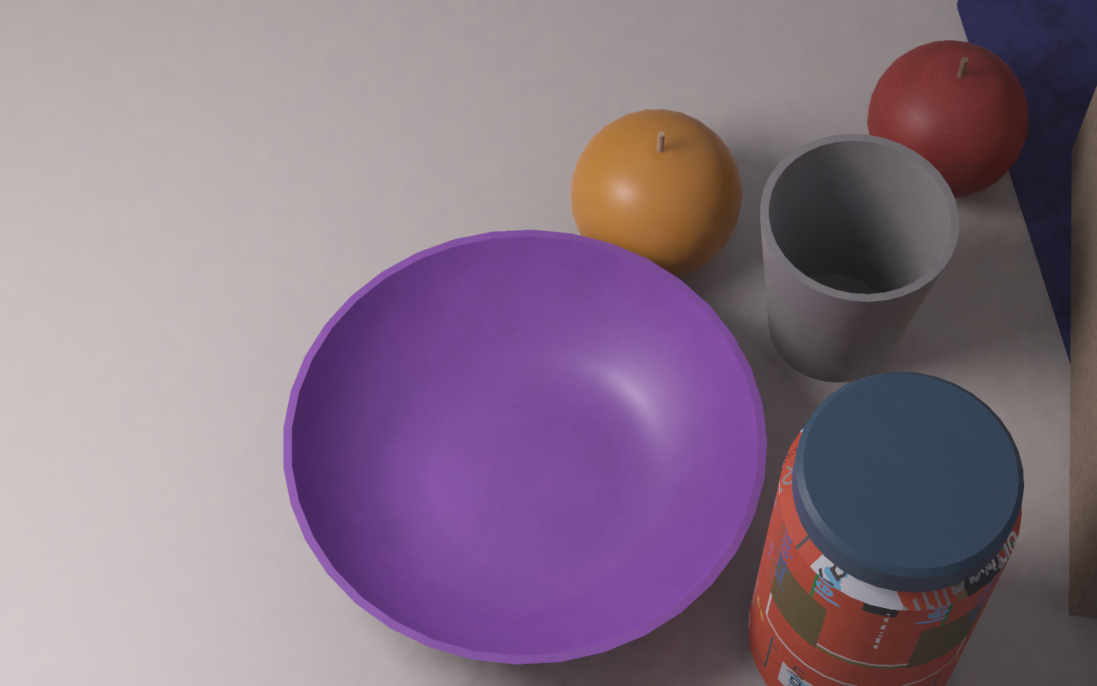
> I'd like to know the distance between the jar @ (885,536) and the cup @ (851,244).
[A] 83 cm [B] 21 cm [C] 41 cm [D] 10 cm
[B]
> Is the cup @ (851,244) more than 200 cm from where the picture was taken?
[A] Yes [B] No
[B]
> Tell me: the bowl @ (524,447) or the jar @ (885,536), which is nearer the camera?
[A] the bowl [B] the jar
[B]
